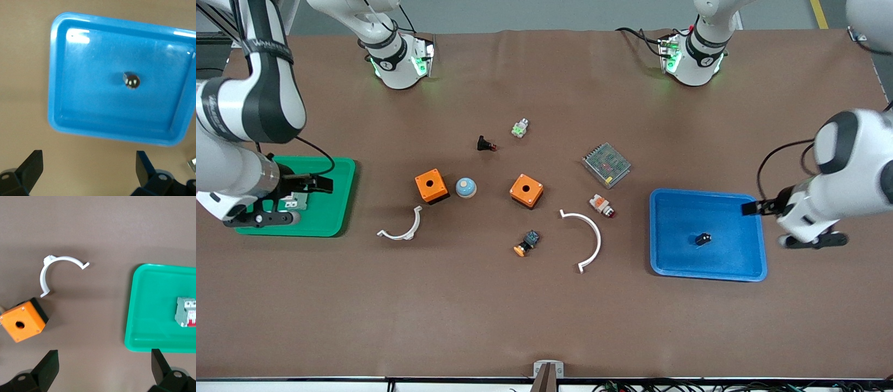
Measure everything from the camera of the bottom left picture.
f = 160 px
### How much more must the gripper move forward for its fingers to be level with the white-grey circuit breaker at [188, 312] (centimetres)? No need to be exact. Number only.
23

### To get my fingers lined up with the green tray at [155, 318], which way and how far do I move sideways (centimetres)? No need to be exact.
right by 13

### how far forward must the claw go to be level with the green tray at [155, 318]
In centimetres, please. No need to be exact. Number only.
30

